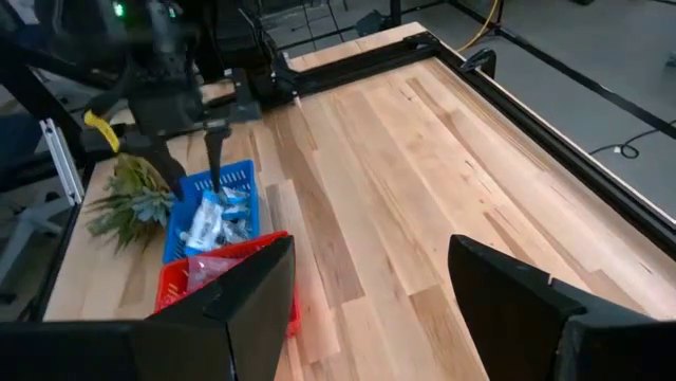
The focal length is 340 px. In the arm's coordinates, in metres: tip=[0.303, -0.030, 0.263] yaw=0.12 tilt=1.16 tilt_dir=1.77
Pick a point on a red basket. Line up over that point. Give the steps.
Red basket: pixel (174, 270)
Spot straight below the gripper: below the image
Offset right in the image ≈ -0.248 m
Offset up in the image ≈ 0.150 m
Image right, in the arm's axes = (cos(yaw), sin(yaw)) = (cos(0.12), sin(0.12)) = (0.993, 0.120)
Image up, in the arm's axes = (-sin(yaw), cos(yaw)) = (-0.120, 0.993)
Move = offset right · image right + offset up · image up = -0.248 · (0.993, 0.120) + 0.150 · (-0.120, 0.993) = (-0.264, 0.119) m
Goal = tip + move = (0.303, -0.030) + (-0.264, 0.119) = (0.039, 0.089) m
Distance to move = √((-0.264)² + 0.119²) = 0.290 m
Lined up before moving (within 0.02 m)? 0.290 ≥ 0.02, so no
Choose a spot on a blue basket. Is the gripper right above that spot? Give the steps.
Blue basket: pixel (238, 179)
Spot straight below the gripper: below the image
Offset right in the image ≈ -0.214 m
Offset up in the image ≈ 0.312 m
Image right, in the arm's axes = (cos(yaw), sin(yaw)) = (cos(0.12), sin(0.12)) = (0.993, 0.120)
Image up, in the arm's axes = (-sin(yaw), cos(yaw)) = (-0.120, 0.993)
Move = offset right · image right + offset up · image up = -0.214 · (0.993, 0.120) + 0.312 · (-0.120, 0.993) = (-0.250, 0.284) m
Goal = tip + move = (0.303, -0.030) + (-0.250, 0.284) = (0.053, 0.254) m
Distance to move = √((-0.250)² + 0.284²) = 0.378 m
Lined up (within 0.02 m)? 0.378 ≥ 0.02, so no
